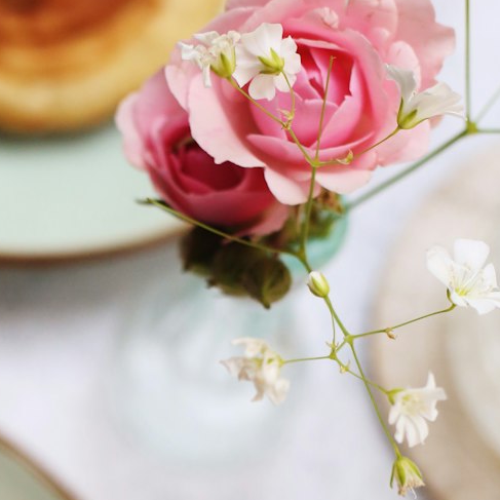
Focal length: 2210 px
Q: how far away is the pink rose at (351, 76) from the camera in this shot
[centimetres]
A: It's 35.5 cm away.
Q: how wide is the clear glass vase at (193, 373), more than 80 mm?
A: no
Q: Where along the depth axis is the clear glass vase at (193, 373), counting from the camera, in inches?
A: It's 20.8 in away.
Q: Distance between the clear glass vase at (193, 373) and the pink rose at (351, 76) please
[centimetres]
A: My estimate is 17.6 cm.
